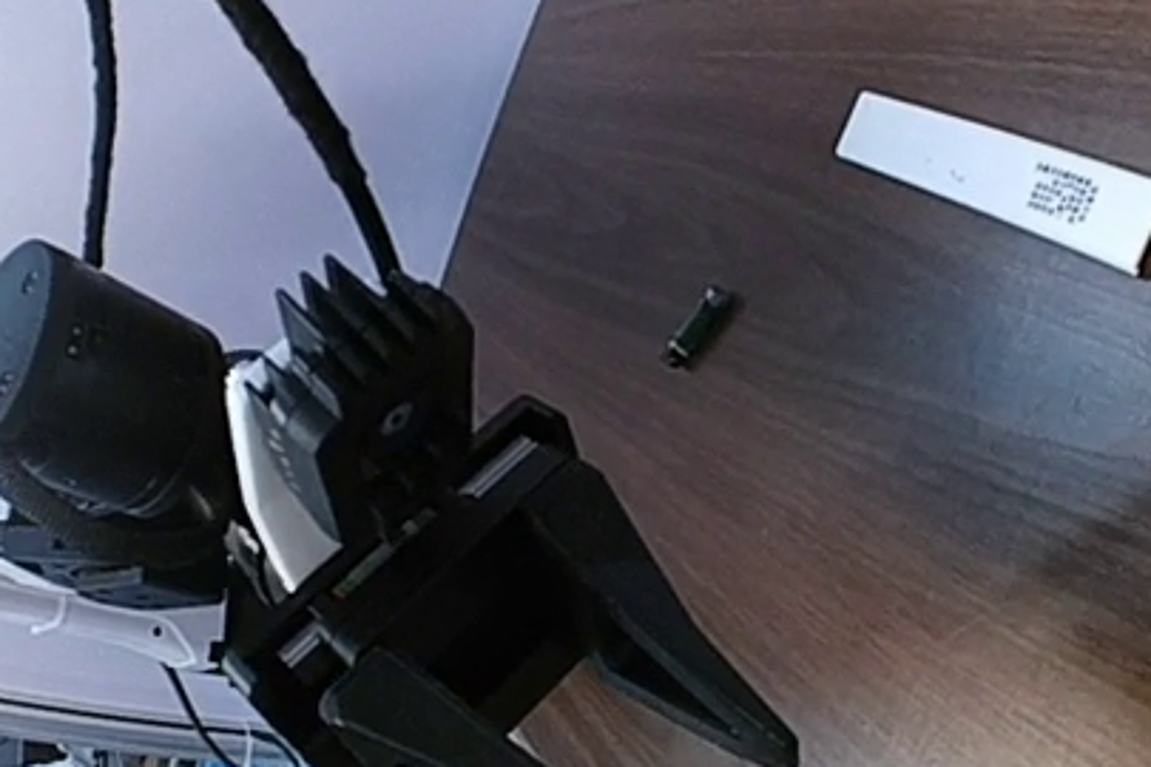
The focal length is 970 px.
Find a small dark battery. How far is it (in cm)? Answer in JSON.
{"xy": [717, 305], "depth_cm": 41.7}
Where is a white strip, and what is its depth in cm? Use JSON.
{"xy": [1064, 197], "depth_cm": 28.5}
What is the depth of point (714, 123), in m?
0.463
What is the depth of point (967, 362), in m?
0.309
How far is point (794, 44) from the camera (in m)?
0.425
